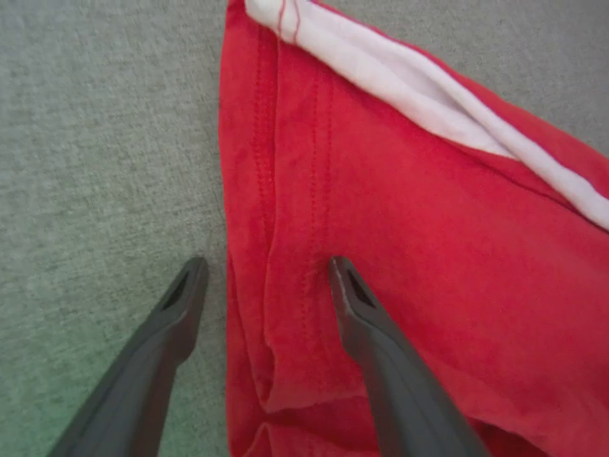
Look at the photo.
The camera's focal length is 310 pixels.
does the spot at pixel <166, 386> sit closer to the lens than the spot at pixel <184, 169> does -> yes
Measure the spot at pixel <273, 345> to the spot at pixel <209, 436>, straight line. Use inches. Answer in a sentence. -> Measured in 3D, the distance from the spot at pixel <273, 345> to the spot at pixel <209, 436> is 1.3 in.
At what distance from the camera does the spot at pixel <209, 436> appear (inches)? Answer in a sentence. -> The spot at pixel <209, 436> has a depth from the camera of 3.6 in.
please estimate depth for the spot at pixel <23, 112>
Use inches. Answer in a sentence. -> From the lens, the spot at pixel <23, 112> is about 3.4 in away.
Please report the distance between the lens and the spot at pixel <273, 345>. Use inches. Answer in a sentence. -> The spot at pixel <273, 345> appears at a camera distance of 3.7 in.
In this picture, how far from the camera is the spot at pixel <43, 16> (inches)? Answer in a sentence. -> Seen from the camera, the spot at pixel <43, 16> lies at a depth of 3.7 in.
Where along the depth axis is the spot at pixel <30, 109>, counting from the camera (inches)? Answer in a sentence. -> The spot at pixel <30, 109> appears at a camera distance of 3.4 in.
